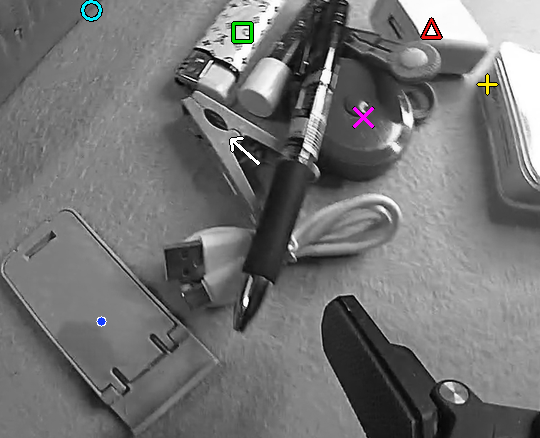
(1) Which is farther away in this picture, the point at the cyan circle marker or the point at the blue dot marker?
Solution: point at the cyan circle marker
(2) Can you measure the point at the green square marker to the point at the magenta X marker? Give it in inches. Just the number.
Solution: 2.5
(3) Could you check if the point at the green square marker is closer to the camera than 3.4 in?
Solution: No.
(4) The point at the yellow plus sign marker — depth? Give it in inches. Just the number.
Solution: 7.2
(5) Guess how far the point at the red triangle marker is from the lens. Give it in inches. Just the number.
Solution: 6.4
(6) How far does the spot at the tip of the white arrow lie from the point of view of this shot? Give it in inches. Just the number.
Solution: 6.1
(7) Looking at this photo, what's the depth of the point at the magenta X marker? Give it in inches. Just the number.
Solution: 6.4
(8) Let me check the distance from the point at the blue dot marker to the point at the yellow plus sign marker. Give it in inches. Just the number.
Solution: 7.5
